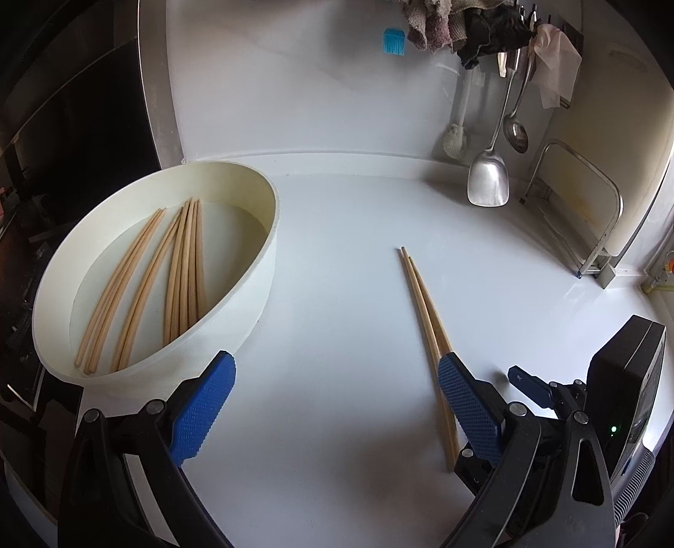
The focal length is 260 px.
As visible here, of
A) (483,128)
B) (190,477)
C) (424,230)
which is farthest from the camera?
(483,128)

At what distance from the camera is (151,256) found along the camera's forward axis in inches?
9.20

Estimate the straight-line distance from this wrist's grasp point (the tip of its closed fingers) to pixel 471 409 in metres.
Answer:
0.074

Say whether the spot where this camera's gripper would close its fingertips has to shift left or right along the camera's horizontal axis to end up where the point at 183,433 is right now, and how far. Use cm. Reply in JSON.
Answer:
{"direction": "left", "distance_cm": 4.7}

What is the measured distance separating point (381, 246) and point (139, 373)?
0.875 feet

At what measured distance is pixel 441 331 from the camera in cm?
21.9

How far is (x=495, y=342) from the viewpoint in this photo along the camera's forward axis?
0.711 ft

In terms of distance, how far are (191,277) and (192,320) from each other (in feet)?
0.159

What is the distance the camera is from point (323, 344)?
0.693 ft

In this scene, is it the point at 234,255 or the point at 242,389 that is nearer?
the point at 242,389

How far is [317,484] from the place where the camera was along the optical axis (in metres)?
0.136

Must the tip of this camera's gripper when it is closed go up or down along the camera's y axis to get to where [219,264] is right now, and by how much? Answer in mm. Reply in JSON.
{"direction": "up", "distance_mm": 51}

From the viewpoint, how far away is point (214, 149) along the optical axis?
36.9 centimetres

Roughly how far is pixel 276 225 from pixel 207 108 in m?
0.318

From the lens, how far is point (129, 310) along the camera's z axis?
187mm

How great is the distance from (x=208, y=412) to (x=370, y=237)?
265 millimetres

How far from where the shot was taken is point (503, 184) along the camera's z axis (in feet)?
1.137

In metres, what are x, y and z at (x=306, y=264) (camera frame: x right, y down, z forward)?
(-0.032, -0.018, 0.272)

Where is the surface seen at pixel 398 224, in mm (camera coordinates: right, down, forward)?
(80, -75, 329)

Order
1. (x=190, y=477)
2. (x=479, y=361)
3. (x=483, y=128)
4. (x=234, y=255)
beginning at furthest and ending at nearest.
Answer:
(x=483, y=128) → (x=234, y=255) → (x=479, y=361) → (x=190, y=477)

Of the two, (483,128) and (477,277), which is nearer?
(477,277)

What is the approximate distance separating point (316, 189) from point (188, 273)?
0.782 feet

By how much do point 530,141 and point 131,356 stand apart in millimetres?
680

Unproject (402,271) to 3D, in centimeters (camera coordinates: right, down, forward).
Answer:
(7.0, -1.1, 27.2)

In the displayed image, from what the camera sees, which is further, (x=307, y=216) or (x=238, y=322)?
(x=307, y=216)

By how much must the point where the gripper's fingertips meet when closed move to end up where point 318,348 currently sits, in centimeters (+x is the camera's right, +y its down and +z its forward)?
(-1.5, 2.0, 7.8)

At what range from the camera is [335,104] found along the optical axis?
33.4 centimetres
